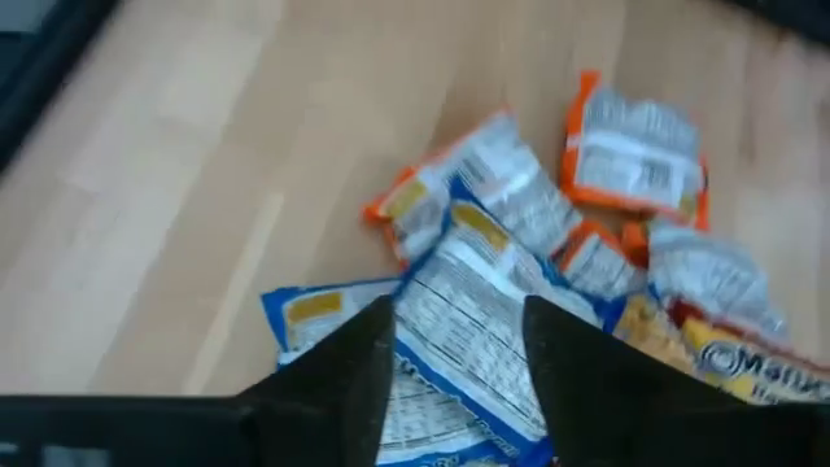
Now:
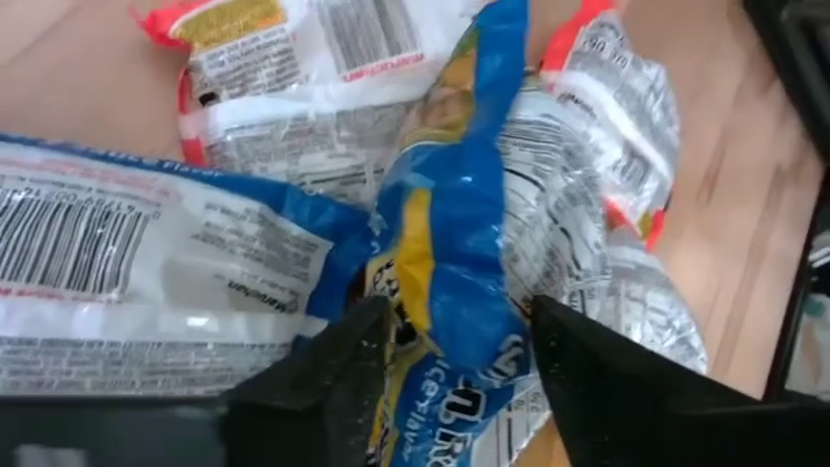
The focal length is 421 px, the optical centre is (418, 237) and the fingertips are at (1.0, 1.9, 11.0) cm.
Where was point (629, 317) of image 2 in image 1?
[678, 272]
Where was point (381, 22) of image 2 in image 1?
[471, 171]
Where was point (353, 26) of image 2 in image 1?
[459, 179]
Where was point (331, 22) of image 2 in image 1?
[448, 182]
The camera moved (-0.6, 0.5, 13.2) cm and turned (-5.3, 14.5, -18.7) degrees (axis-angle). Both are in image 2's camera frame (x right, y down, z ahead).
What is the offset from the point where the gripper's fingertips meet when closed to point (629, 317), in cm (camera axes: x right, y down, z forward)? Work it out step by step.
Same point in image 1: (678, 272)
Lens distortion: small
With the camera's turn undone = (678, 272) rotated by (5.3, -14.5, 18.7) degrees = (533, 288)
Parallax in x = 533 - 629 = -96 px
Pixels from centre = 533 - 418 = 115 px
Depth = (focal length * move right - pixels from centre * move ahead) / parallax = (421 * (-0.6) - 115 * 13.2) / (-96) = (-252.6 - 1518) / (-96) = -1770.6 / (-96) = 18.4 cm
Right of the camera = (x - centre x) * depth / focal length = (629 - 418) * 18.4 / 421 = 9.2 cm
Down from the camera = (y - centre y) * depth / focal length = (317 - 237) * 18.4 / 421 = 3.5 cm
From the fingertips = (right, down, depth) - fingertips = (9.2, 3.5, 18.4) - (1.0, 1.9, 11.0) = (8.2, 1.6, 7.4) cm
Is that point where the fingertips would close? no
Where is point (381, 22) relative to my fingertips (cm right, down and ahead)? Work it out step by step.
Same point in image 1: (471, 171)
Lens distortion: small
With the camera's turn undone = (471, 171) rotated by (5.3, -14.5, 18.7) degrees = (391, 135)
Parallax in y = 135 - 22 = 113 px
Pixels from centre = 135 - 237 = -102 px
Depth = (focal length * move down - pixels from centre * move ahead) / parallax = (421 * 0.5 - (-102) * 13.2) / 113 = (210.5 - (-1346.4)) / 113 = 1556.9 / 113 = 13.8 cm
Right of the camera = (x - centre x) * depth / focal length = (381 - 418) * 13.8 / 421 = -1.2 cm
Down from the camera = (y - centre y) * depth / focal length = (22 - 237) * 13.8 / 421 = -7.0 cm
From the fingertips = (right, down, depth) - fingertips = (-1.2, -7.0, 13.8) - (1.0, 1.9, 11.0) = (-2.2, -8.9, 2.8) cm
Is that point where the fingertips would close? no
